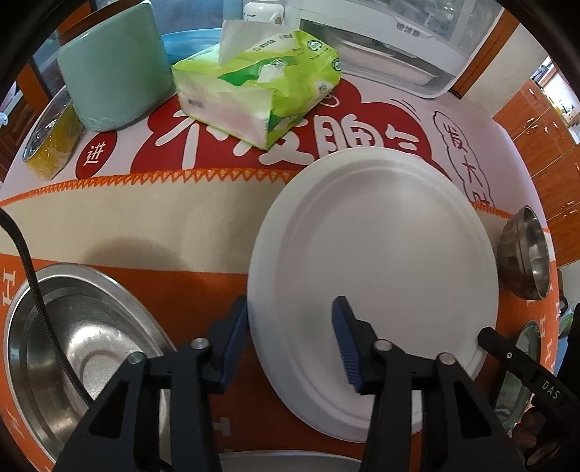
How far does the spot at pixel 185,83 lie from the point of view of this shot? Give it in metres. around 0.127 metres
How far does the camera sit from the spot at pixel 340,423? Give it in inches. around 4.0 inches
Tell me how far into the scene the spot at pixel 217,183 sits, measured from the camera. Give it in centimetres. around 15.3 centimetres
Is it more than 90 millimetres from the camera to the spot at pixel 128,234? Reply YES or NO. YES
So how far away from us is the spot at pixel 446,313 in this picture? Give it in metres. around 0.144 metres
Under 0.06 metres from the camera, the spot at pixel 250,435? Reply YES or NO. NO
